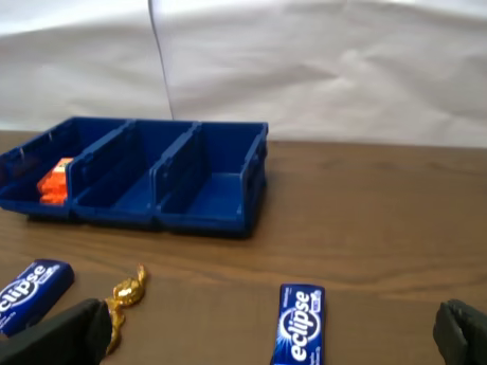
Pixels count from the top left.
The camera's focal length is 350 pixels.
In order to be centred horizontally, the blue tray seen at <163, 174> would have to be shifted to the right.
Compared with the blue tray seen at <163, 174>, the blue mint tin seen at <296, 364> is, in distance from the camera, closer.
Increasing the gripper's distance from the blue mint tin seen at <296, 364> requires a lateral move to the left.
The horizontal direction the blue mint tin seen at <296, 364> must move in the image to reach the gold candy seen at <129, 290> is left.
